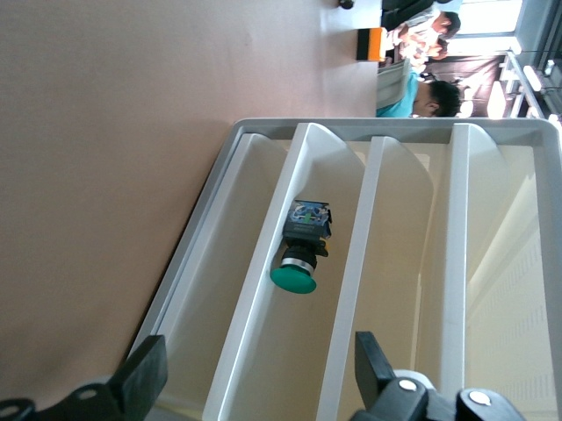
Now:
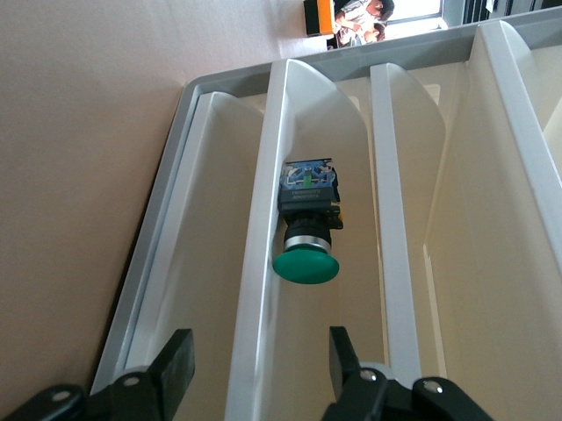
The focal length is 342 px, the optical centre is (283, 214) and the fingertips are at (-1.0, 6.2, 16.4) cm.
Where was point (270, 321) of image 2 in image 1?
[260, 315]
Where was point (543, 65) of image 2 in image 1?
[509, 156]
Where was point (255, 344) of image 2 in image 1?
[242, 332]
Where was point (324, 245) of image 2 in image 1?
[308, 268]
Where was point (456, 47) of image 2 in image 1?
[440, 133]
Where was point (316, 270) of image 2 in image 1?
[298, 285]
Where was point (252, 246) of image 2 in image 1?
[255, 261]
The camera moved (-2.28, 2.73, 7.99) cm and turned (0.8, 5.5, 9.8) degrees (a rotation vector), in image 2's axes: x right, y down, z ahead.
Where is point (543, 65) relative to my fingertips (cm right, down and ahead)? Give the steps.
Match in image 1: (509, 156)
Lens distortion: small
Corrected for the turn = (509, 156) rotated by (-0.8, -5.5, -9.8) degrees = (452, 131)
Parallax in x = 452 - 543 = -91 px
Pixels from centre = 452 - 283 = 169 px
Depth = (focal length * move right - pixels from centre * move ahead) / parallax = (342 * (-2.28) - 169 * 7.99) / (-91) = (-779.76 - 1350.31) / (-91) = -2130.07 / (-91) = 23.4 cm
Right of the camera: about 18.0 cm
Down from the camera: about -10.3 cm
From the fingertips = (right, down, depth) - fingertips = (18.0, -10.3, 23.4) - (-1.0, 6.2, 16.4) = (19.0, -16.5, 7.0) cm
Would closing now pinch that exact spot? no
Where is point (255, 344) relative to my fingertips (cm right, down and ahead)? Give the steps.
Match in image 1: (242, 332)
Lens distortion: small
Corrected for the turn = (242, 332) rotated by (-0.8, -5.5, -9.8) degrees = (230, 347)
Parallax in x = 230 - 255 = -25 px
Pixels from centre = 230 - 283 = -53 px
Depth = (focal length * move right - pixels from centre * move ahead) / parallax = (342 * (-2.28) - (-53) * 7.99) / (-25) = (-779.76 - (-423.47)) / (-25) = -356.29 / (-25) = 14.3 cm
Right of the camera = (x - centre x) * depth / focal length = (255 - 283) * 14.3 / 342 = -1.2 cm
Down from the camera = (y - centre y) * depth / focal length = (344 - 214) * 14.3 / 342 = 5.4 cm
From the fingertips = (right, down, depth) - fingertips = (-1.2, 5.4, 14.3) - (-1.0, 6.2, 16.4) = (-0.2, -0.8, -2.1) cm
Would closing now pinch that exact spot? yes
